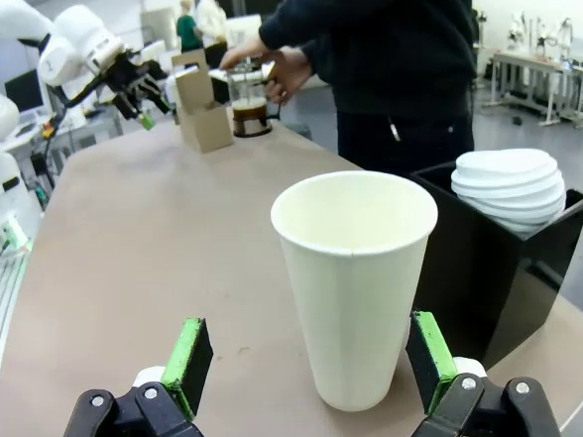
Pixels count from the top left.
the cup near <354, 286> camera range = 16.7 centimeters
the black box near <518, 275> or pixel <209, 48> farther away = pixel <209, 48>
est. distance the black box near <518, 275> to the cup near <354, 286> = 11.8 centimeters
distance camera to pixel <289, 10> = 56.6 centimeters
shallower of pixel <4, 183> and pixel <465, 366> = pixel <465, 366>
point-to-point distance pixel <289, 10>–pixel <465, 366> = 62.9 centimeters
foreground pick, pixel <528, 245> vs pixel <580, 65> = pixel <528, 245>
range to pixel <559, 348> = 25.5 centimeters
